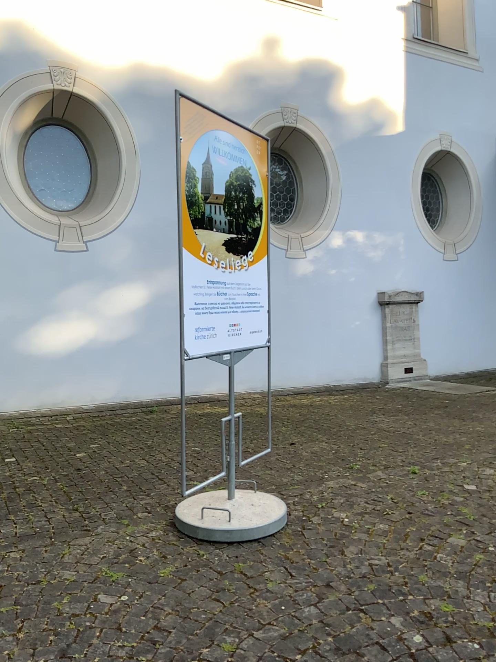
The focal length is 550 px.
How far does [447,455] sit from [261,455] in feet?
4.97

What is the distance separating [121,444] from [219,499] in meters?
2.06

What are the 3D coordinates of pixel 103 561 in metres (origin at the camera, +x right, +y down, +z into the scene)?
(-0.68, 1.13, 2.61)

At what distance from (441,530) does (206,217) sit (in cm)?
211

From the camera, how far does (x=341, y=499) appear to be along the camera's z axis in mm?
3451

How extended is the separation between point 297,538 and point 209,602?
0.75 m

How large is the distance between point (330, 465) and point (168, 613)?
223 centimetres

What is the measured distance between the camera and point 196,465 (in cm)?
448

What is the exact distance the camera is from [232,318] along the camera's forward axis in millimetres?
3184

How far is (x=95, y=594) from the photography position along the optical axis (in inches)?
90.9

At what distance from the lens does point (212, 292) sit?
300 cm

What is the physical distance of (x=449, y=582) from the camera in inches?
95.2

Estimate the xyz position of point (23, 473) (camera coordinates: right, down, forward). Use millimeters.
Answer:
(-1665, 1111, 4090)

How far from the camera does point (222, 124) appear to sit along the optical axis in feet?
9.63

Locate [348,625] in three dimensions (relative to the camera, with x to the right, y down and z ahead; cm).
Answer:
(39, 116, 211)

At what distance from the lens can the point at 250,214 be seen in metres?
3.31

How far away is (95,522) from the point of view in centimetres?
309

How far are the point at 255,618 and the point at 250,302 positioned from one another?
1750mm
